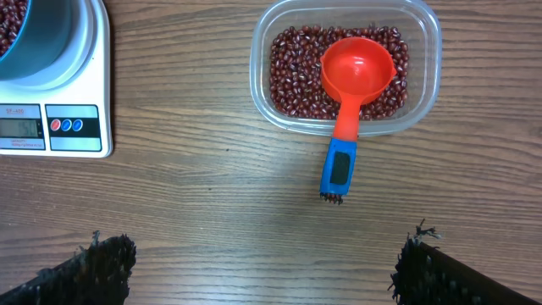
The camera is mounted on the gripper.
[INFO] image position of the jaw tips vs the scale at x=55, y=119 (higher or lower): lower
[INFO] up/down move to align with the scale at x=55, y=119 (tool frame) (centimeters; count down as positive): 2.8
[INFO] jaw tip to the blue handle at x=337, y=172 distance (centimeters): 13.8
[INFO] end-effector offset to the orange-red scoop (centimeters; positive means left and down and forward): -8.7, -3.1, 20.8
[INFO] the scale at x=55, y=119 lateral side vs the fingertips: left
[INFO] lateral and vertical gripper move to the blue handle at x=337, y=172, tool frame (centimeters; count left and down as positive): -5.4, 3.6
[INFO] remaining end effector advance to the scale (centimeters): 23.4
